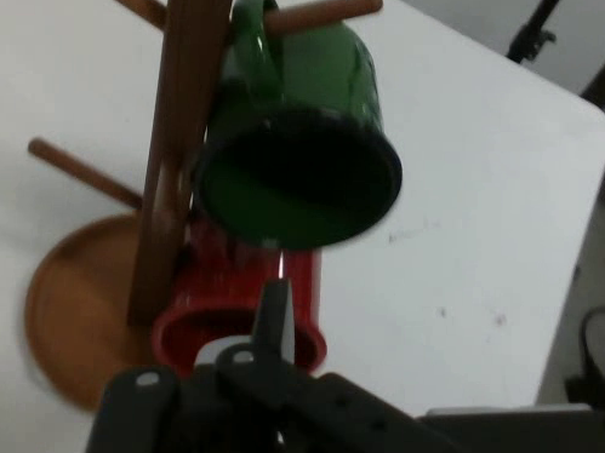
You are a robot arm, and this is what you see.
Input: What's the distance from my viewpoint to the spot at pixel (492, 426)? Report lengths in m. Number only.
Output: 0.116
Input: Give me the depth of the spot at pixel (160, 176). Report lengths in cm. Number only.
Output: 34.0
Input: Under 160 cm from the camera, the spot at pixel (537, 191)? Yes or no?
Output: Yes.
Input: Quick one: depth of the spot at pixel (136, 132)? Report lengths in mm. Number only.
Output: 563
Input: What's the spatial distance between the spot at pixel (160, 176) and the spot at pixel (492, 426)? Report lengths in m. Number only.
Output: 0.250
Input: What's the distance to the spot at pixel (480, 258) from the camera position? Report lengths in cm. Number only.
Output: 57.7
